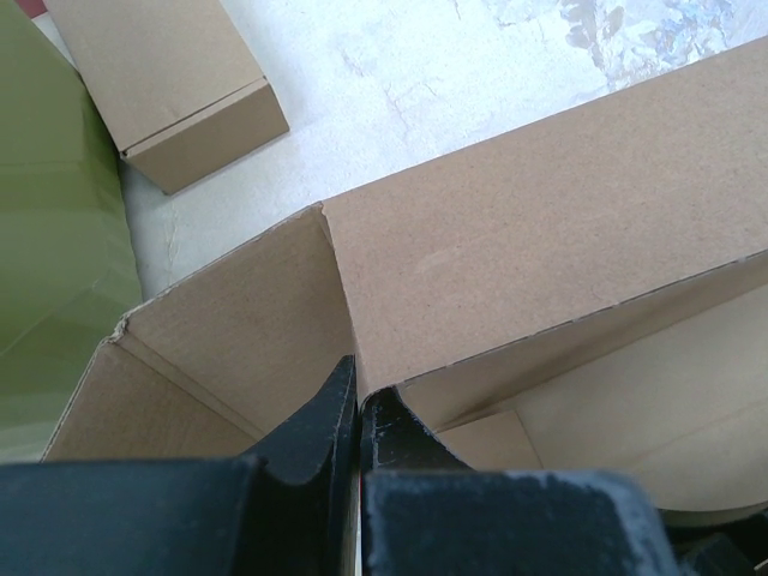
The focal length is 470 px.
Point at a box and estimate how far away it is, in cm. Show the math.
Position in the image: (183, 95)
Endpoints: (96, 103), (237, 32)
Size in the image = sqrt((237 - 96)^2 + (103 - 32)^2) = 158 px
Actual size: about 8.9 cm
Distance = focal length * actual size / size in the image = 470 * 8.9 / 158 = 26.5 cm
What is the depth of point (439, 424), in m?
0.26
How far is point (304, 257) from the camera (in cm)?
14.0
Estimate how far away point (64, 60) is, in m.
0.26
